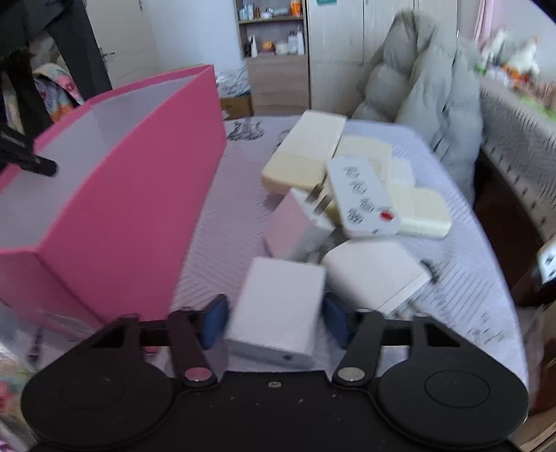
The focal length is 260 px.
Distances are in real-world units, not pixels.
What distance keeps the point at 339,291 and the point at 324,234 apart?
39 mm

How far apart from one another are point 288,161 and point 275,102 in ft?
6.188

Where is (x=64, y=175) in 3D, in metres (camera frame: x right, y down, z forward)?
(-0.273, -0.087, 0.248)

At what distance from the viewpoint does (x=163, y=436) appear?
0.036 metres

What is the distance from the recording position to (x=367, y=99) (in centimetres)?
83.9

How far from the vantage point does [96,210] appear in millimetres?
97

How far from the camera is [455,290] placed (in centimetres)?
16.0

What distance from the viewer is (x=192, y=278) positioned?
0.610ft

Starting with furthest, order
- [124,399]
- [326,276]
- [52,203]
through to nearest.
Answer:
[52,203] > [326,276] > [124,399]

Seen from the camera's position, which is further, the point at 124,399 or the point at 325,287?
the point at 325,287

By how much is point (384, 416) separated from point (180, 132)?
0.682 feet

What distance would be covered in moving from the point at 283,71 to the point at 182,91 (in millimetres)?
1835

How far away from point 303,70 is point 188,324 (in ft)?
6.519

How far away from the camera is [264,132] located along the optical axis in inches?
13.02

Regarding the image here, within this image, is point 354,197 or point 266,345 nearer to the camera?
point 266,345

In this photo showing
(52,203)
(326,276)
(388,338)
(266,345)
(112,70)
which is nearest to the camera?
(388,338)

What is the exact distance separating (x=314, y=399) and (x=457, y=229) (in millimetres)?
227

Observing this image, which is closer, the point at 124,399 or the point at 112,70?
the point at 124,399

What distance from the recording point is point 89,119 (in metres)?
0.276

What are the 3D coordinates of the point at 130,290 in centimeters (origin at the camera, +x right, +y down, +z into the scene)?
(-7.7, 2.6, 12.4)

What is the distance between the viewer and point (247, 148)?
0.305 m

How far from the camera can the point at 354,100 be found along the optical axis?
168.9 cm

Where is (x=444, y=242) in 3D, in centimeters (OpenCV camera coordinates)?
(14.8, 0.0, 19.0)
